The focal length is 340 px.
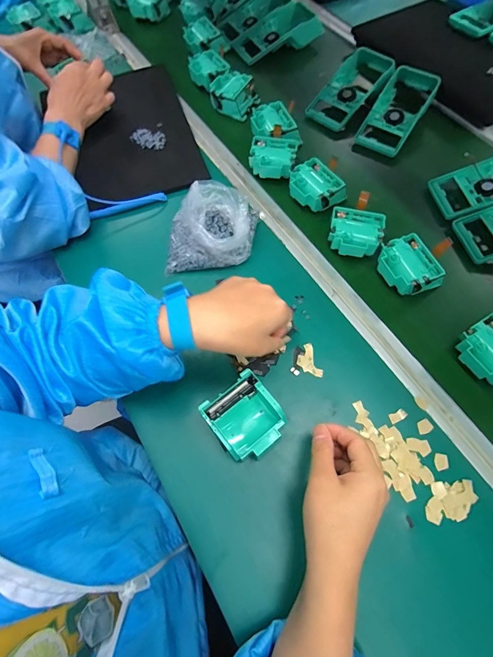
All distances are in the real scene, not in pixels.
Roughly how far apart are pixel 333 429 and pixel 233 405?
0.368 feet

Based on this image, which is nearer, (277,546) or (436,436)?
(277,546)

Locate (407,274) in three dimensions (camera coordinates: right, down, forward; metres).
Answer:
(0.214, -0.072, 0.454)

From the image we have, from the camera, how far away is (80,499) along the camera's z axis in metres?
0.273

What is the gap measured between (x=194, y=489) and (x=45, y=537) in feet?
0.616

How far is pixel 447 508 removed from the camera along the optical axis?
36.0 cm

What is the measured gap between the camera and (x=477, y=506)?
36.3 cm

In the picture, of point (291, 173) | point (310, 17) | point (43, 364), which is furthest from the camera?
point (310, 17)

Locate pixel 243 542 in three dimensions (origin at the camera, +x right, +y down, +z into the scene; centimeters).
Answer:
(-0.3, 22.3, 35.6)

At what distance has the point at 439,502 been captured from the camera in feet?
1.189

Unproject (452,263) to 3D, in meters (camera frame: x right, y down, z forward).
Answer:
(0.302, -0.095, 0.499)

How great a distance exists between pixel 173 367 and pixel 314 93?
0.609 metres

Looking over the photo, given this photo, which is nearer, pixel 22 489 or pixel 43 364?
pixel 22 489

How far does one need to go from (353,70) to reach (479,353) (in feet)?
2.058

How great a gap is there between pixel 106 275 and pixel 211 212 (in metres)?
0.243

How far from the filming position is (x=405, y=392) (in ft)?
1.361

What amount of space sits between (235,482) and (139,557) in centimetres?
13.4

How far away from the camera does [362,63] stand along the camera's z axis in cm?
69.2

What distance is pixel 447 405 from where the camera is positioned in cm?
40.9

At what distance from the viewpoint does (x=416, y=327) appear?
46.6cm

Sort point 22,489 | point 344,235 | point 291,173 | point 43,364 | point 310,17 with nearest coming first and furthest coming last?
point 22,489 → point 43,364 → point 344,235 → point 291,173 → point 310,17
